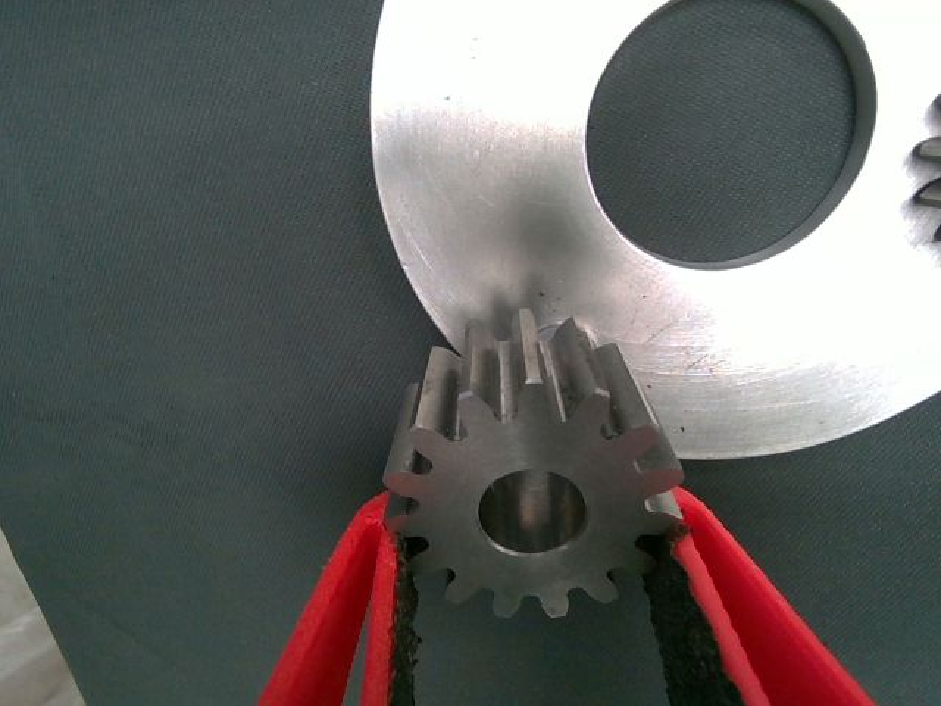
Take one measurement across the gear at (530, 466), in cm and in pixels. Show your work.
Real size ≈ 3.9 cm
Edges: (404, 534), (648, 404)
Size in pixels = √((648 − 404)² + (534 − 404)²) = 276 px
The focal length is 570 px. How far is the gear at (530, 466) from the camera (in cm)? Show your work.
Depth = focal length × real size ÷ size in pixels = 570 × 3.9 ÷ 276 = 8.1 cm
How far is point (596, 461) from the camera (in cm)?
7.5
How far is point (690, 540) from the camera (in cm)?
7.7
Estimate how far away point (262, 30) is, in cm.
11.5
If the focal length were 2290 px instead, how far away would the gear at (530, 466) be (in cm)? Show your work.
Depth = focal length × real size ÷ size in pixels = 2290 × 3.9 ÷ 276 = 32.4 cm
